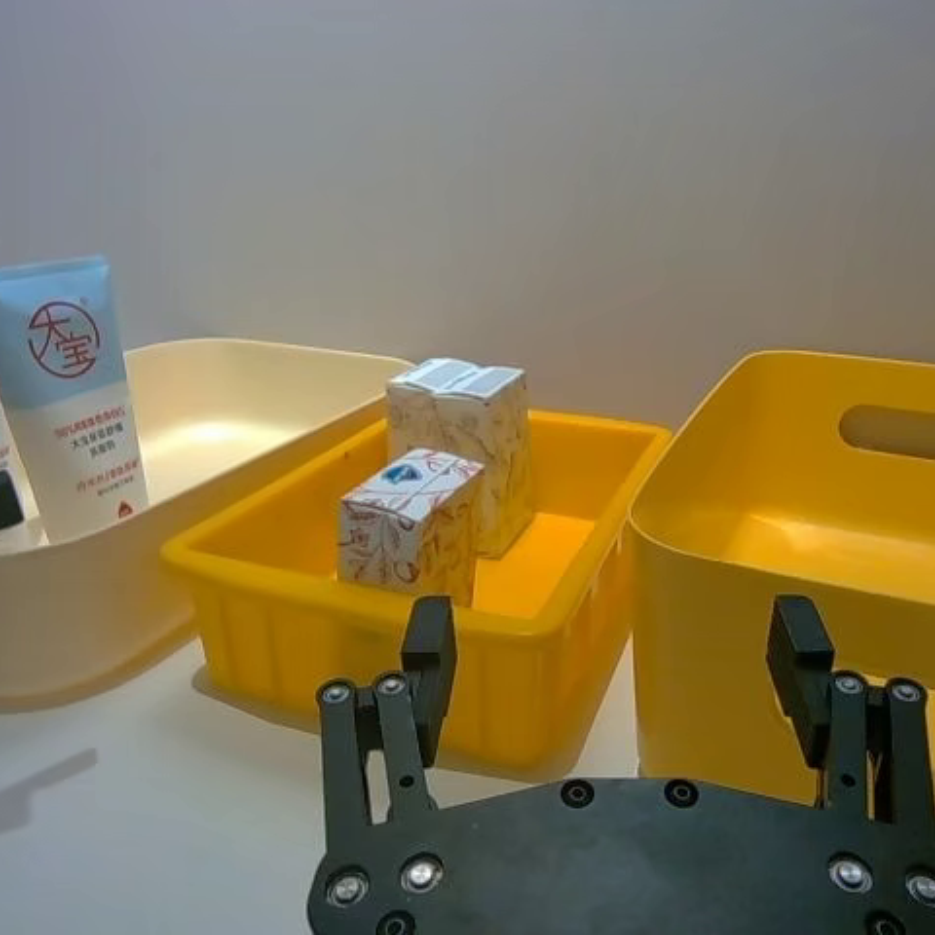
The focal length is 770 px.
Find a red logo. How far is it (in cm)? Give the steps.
Pixel: (63, 339)
Opposite edges: (64, 302), (64, 376)
Span in the image = 376 - 302 = 74 px
Real span ≈ 3.7 cm
Depth = focal length × real span / span in the image = 770 × 3.7 / 74 = 38.5 cm
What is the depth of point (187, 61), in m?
0.572
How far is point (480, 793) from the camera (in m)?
0.298
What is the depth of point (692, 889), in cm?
10.7
